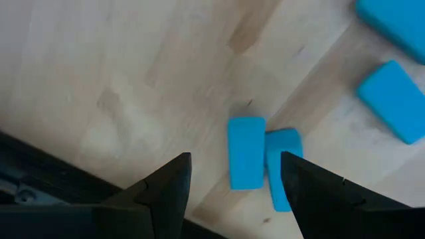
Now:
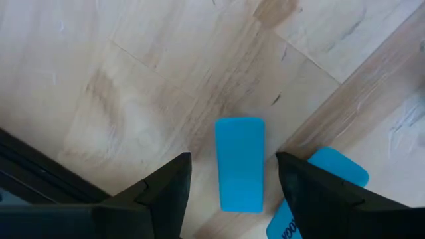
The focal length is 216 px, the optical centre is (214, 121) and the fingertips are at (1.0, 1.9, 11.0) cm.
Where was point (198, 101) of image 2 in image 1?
[190, 108]
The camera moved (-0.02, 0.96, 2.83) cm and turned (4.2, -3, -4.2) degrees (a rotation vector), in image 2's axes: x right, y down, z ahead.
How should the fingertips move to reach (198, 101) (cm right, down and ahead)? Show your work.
Match in image 1: (190, 108)
Lens distortion: small
With the camera's turn undone = (190, 108) rotated by (-4.2, 3, 4.2) degrees = (202, 123)
Shift in y = 123 - 101 = 22 px
Pixels from centre = 123 - 121 = 2 px
Depth = (focal length · move down - pixels from centre · move ahead) / shift = (216 · 0.96 - 2 · 2.83) / 22 = (207.36 - 5.66) / 22 = 201.7 / 22 = 9.2 cm
Right of the camera = (x - centre x) · depth / focal length = (198 - 214) · 9.2 / 216 = -0.7 cm
Down from the camera = (y - centre y) · depth / focal length = (101 - 121) · 9.2 / 216 = -0.9 cm
Offset = (right, down, depth) - fingertips = (-0.7, -0.9, 9.2) - (1.0, 1.9, 11.0) = (-1.7, -2.8, -1.8) cm
Between the fingers? no
